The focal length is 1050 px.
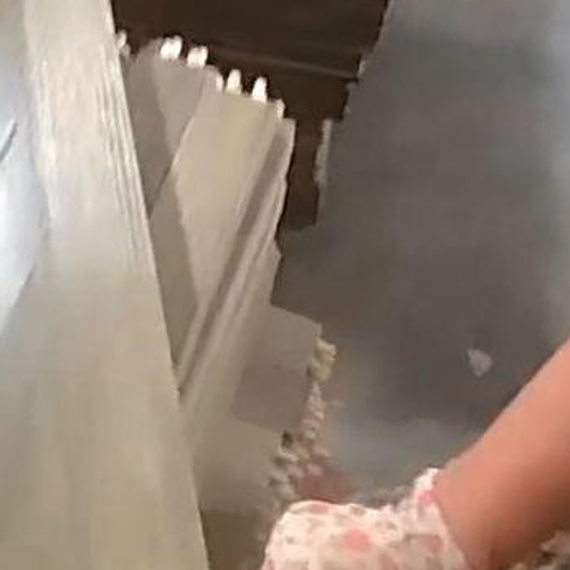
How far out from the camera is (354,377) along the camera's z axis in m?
1.48

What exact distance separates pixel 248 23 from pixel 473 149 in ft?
1.93

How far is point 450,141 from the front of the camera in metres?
1.48

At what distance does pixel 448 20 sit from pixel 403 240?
327mm

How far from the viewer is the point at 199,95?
0.74 metres

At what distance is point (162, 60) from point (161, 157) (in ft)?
0.24

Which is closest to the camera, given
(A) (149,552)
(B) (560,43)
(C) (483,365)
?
(A) (149,552)

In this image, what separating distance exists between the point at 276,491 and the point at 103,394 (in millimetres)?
326

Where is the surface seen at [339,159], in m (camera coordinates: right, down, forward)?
(0.076, -0.176, 1.469)

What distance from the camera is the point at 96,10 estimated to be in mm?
651

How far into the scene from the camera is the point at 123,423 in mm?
655

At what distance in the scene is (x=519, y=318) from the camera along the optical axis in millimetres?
1516

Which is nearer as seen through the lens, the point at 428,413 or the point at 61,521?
the point at 61,521

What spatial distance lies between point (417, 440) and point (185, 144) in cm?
82.5

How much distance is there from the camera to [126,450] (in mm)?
651

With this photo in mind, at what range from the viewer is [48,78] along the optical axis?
0.63 meters

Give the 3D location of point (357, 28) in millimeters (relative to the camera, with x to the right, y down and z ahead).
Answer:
(68, -240, 975)

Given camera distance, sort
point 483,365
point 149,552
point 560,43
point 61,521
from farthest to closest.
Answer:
point 560,43, point 483,365, point 61,521, point 149,552

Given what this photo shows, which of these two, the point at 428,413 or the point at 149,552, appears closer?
the point at 149,552

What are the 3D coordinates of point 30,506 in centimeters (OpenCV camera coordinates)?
(-15.4, 13.4, 63.3)

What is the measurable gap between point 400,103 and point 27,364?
0.92 metres

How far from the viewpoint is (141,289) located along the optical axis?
66.2 centimetres

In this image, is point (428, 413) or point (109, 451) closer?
point (109, 451)
